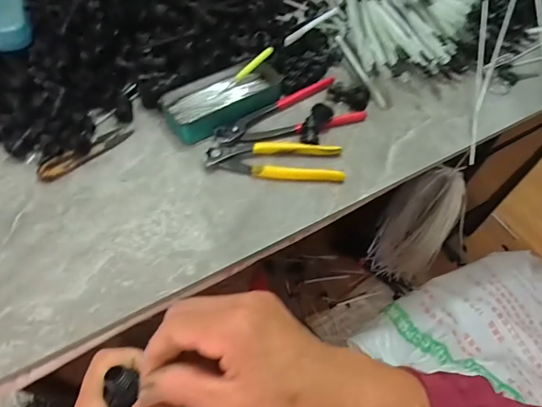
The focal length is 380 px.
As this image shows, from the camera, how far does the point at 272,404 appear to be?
202 mm

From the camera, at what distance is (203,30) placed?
53.8cm

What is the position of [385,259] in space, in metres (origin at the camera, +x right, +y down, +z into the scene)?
(0.344, 0.168, 1.141)

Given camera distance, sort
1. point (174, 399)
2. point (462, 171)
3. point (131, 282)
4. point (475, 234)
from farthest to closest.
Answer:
point (475, 234) > point (462, 171) > point (131, 282) > point (174, 399)

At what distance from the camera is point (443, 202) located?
0.86 metres

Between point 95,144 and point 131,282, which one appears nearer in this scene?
point 131,282

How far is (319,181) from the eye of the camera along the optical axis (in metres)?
0.45

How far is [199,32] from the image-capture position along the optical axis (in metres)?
0.54

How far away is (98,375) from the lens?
23.9cm

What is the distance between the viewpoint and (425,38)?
1.789 feet

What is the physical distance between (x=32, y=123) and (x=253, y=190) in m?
0.28

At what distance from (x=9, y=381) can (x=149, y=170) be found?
24.4 cm

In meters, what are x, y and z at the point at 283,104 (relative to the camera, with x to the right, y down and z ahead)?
(0.018, -0.136, 0.517)

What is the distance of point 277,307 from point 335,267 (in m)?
1.01

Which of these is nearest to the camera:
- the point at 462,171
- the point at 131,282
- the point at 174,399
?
the point at 174,399

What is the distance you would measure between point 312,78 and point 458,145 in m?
0.22

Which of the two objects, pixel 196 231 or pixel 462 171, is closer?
pixel 196 231

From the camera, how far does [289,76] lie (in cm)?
52.9

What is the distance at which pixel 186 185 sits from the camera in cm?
43.9

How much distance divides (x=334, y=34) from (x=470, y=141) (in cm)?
26.5

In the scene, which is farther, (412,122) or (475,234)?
(475,234)

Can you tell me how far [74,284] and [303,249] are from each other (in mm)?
948

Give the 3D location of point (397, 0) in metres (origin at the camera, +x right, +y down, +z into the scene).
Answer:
(0.196, -0.316, 0.587)
